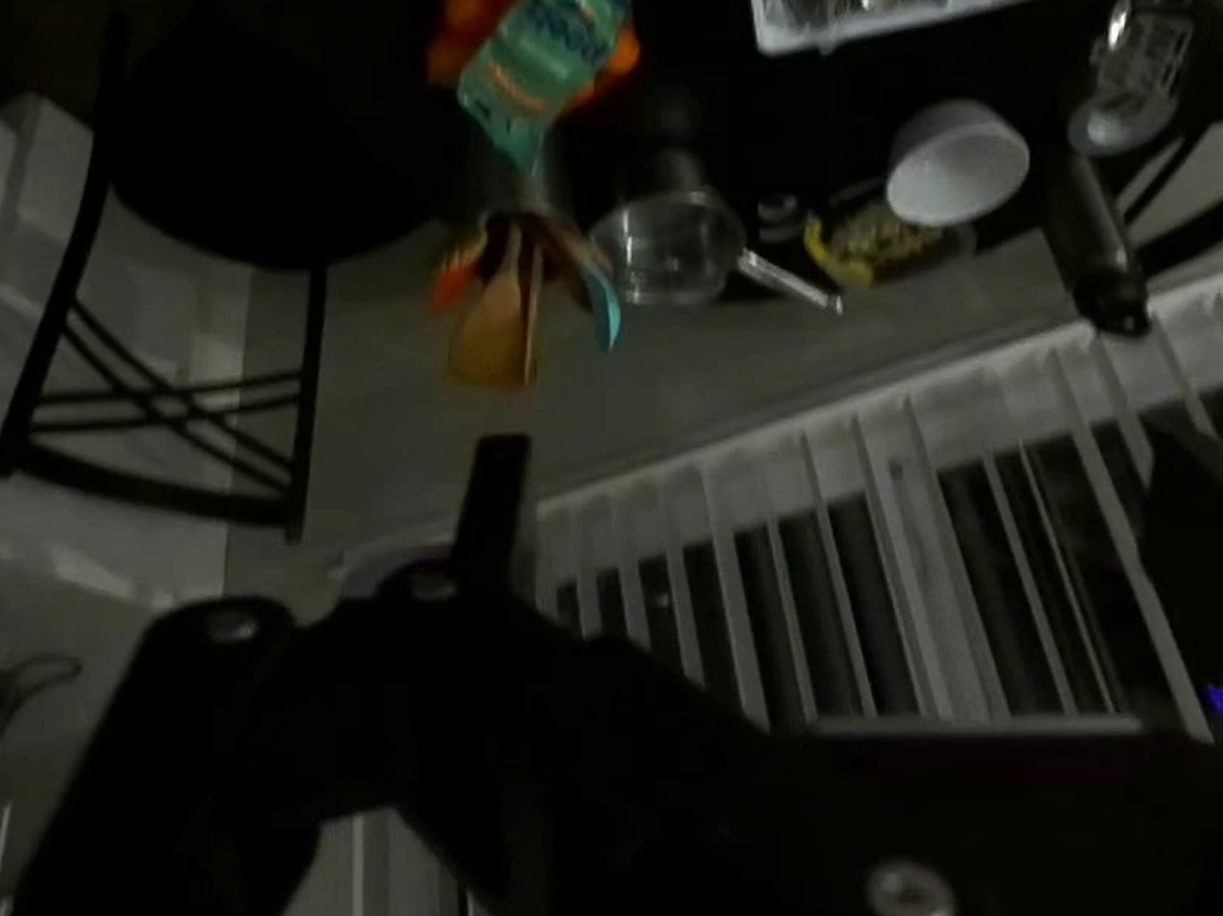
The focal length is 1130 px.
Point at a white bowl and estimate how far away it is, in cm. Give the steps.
Location: (956, 164)
Endpoints: (889, 206), (1011, 125)
Size in the image = √((1011 − 889)² + (206 − 125)²) = 146 px
Actual size ≈ 15.5 cm
Distance = focal length × actual size ÷ size in the image = 1130 × 15.5 ÷ 146 = 120.0 cm
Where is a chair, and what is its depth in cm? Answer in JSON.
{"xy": [167, 390], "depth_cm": 187.4}
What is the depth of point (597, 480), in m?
1.80
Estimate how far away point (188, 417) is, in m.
1.91
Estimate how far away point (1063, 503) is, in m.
1.53
